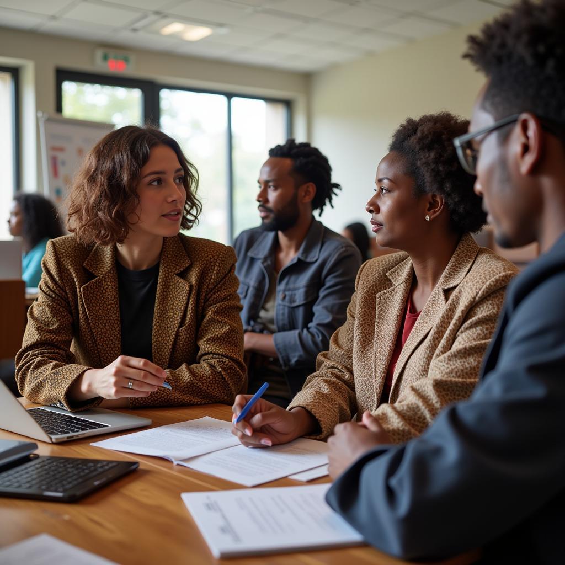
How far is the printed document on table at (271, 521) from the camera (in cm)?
87.5
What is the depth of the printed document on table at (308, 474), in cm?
107.7
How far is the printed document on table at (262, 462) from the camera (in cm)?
115.1
